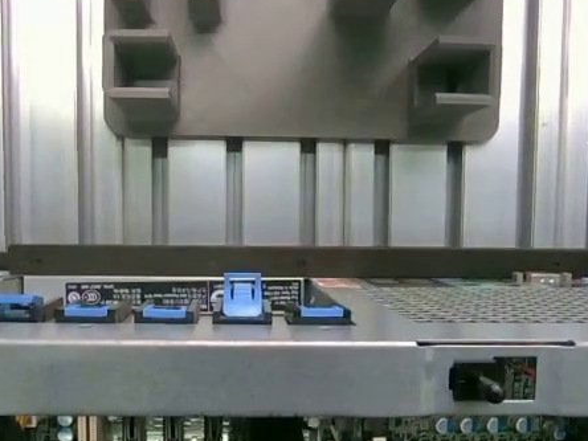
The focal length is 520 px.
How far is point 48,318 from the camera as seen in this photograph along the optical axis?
13.4 centimetres

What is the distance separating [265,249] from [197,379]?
156mm

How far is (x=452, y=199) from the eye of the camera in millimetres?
294

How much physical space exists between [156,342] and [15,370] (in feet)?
0.10

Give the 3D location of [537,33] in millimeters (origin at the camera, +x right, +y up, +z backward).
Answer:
(131, 100, -301)

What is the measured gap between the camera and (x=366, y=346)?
114 millimetres

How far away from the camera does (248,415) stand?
0.364 feet

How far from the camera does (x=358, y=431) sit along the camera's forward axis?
25.9 centimetres

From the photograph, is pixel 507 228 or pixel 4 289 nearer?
pixel 4 289

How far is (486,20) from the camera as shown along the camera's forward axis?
11.54 inches

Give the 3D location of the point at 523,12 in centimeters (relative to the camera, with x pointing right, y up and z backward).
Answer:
(12.3, 11.2, -30.1)

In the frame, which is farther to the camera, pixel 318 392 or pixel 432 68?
pixel 432 68

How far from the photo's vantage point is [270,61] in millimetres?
281

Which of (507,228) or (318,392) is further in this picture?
(507,228)

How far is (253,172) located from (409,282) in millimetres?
99

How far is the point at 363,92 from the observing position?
28.6 cm

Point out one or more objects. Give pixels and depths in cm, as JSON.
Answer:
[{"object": "blue slot clips", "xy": [241, 298], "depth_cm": 14.6}]

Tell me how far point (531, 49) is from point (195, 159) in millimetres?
192
